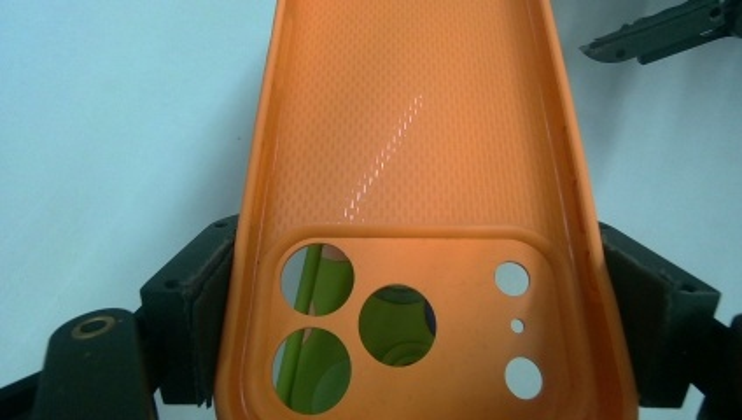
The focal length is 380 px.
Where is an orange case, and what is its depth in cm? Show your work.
Pixel: (419, 170)
Endpoints: (241, 208), (591, 210)
Size in the image = sqrt((591 - 241)**2 + (210 - 208)**2) = 350 px
Physical size ~ 7.0 cm
Distance from the camera = focal length * physical size / size in the image = 380 * 7.0 / 350 = 7.6 cm
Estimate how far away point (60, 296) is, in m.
0.153
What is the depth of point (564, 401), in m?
0.067
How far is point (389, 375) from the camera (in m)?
0.068
